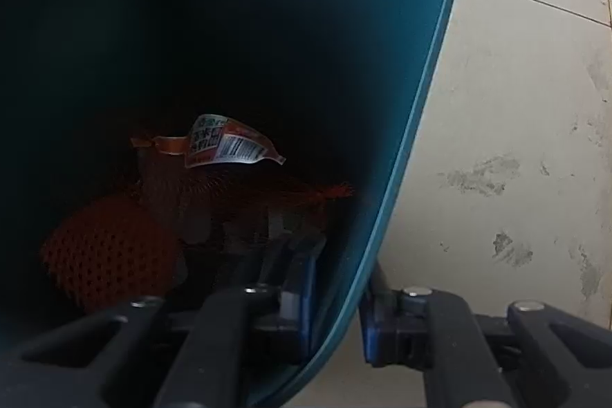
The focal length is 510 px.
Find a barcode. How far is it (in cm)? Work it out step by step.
Position in the image: (236, 148)
Edge pixels: (219, 148), (262, 149)
Span in pixels = √((262 - 219)² + (149 - 148)²) = 43 px
Real span ≈ 2.5 cm
Depth = focal length × real span / span in pixels = 510 × 2.5 / 43 = 29.7 cm
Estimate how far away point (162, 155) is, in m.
0.32
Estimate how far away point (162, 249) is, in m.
0.31
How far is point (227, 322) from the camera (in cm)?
8.4
